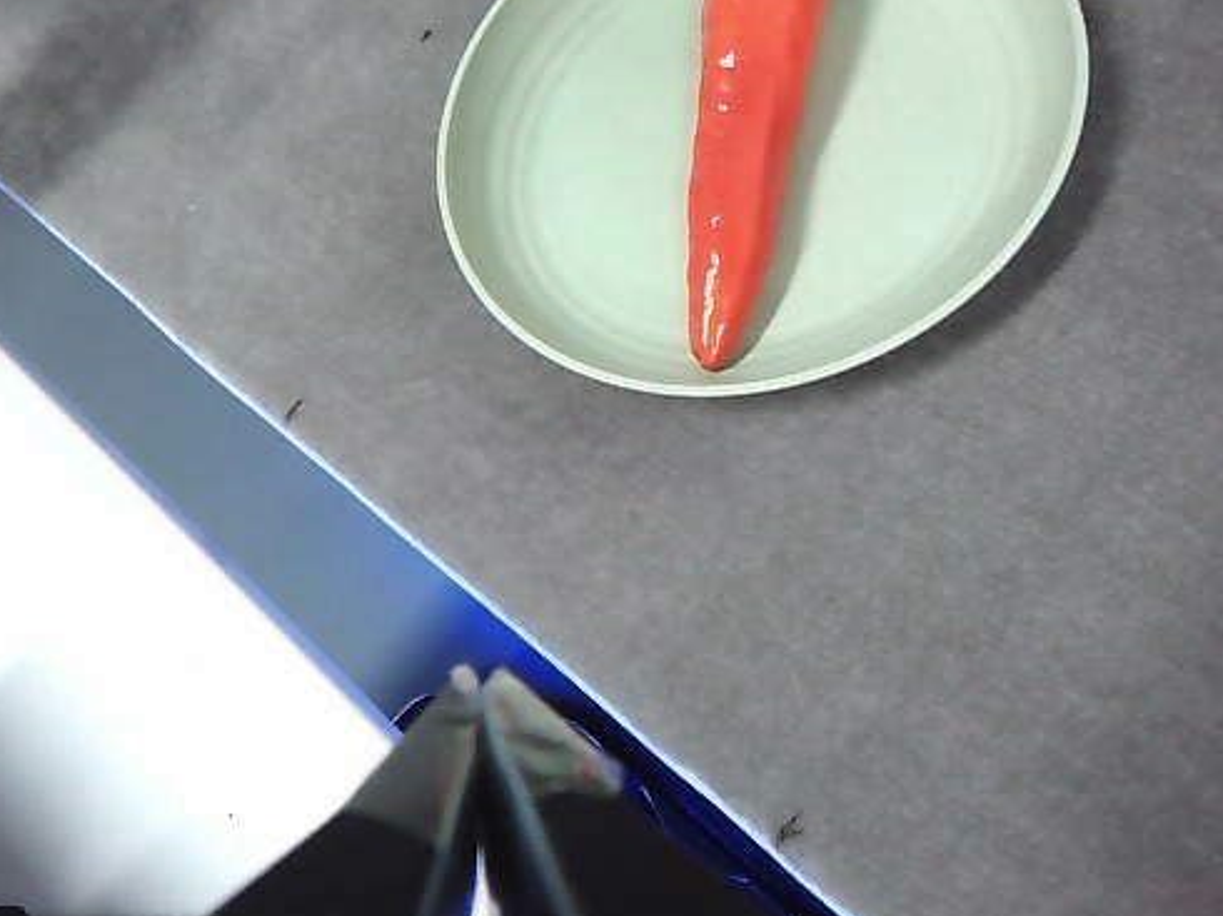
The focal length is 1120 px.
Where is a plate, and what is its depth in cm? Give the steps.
Position in the image: (944, 121)
Endpoints: (437, 159), (1078, 134)
Span in the image = sqrt((1078 - 437)^2 + (159 - 134)^2) = 641 px
True span ≈ 19.7 cm
Distance from the camera = focal length * true span / span in the image = 1120 * 19.7 / 641 = 34.4 cm
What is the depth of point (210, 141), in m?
0.457
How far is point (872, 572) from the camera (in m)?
0.320
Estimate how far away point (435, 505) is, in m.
0.373
